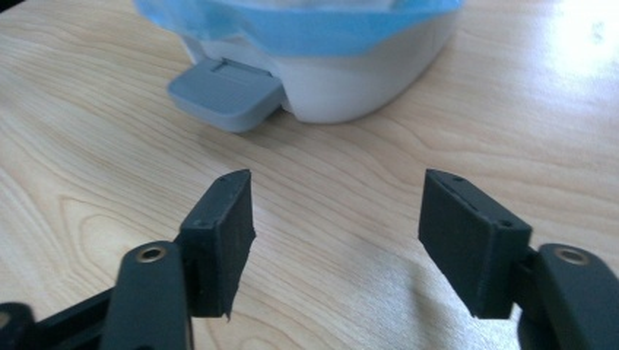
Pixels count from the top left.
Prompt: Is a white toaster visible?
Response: no

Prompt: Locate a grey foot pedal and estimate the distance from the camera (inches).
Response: (225, 92), 6.6 inches

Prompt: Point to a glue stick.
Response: I can't see the glue stick here.

